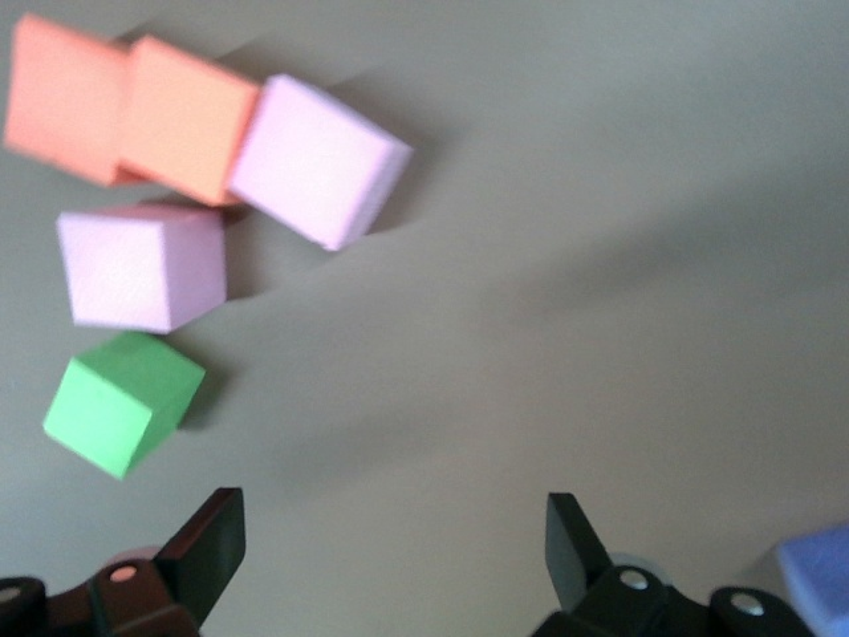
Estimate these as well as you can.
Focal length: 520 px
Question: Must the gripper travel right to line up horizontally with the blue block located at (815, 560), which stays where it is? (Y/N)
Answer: Y

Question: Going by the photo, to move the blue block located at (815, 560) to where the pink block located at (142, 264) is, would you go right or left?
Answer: left

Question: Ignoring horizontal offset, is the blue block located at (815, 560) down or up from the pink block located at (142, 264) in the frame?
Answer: down

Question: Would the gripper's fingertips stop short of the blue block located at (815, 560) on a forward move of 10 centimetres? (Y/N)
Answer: Y

